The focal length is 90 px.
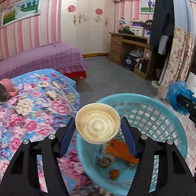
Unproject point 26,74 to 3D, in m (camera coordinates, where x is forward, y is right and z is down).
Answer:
(0.324, -0.326, -0.104)

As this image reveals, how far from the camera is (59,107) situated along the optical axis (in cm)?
21.3

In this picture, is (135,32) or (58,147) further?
(135,32)

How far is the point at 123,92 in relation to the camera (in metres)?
1.152

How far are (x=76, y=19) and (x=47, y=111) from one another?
2.448 meters

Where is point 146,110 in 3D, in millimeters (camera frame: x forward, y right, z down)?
(256, 149, 40)

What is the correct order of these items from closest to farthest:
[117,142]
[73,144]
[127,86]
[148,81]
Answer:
[73,144] → [117,142] → [127,86] → [148,81]

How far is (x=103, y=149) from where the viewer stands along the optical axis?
31.1 centimetres

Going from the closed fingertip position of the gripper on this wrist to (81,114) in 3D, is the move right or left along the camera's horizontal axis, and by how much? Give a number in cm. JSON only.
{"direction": "left", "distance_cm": 2.1}

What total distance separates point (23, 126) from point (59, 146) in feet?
0.530

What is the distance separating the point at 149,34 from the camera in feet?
4.266

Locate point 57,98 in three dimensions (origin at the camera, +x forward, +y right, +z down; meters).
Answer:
(0.240, -0.112, 0.002)

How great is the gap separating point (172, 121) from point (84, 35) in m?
2.522

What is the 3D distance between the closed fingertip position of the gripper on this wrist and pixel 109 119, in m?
0.017

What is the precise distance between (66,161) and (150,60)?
1.622 meters

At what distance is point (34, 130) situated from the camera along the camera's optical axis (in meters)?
0.148

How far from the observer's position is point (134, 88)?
125.0cm

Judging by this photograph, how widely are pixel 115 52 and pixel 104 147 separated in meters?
2.068

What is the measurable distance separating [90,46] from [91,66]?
0.850 metres

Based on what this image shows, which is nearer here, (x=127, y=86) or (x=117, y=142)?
(x=117, y=142)

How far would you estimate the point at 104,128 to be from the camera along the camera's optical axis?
0.403ft

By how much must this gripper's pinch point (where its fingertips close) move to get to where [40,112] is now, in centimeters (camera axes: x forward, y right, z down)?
(5.4, -13.1, 0.2)

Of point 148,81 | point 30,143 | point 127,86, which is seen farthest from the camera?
point 148,81

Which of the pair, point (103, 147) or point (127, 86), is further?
point (127, 86)

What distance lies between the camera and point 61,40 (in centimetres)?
179.7

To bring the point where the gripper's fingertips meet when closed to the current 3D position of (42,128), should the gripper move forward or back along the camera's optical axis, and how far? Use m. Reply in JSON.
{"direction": "forward", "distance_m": 0.024}

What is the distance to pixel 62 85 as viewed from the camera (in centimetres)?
36.2
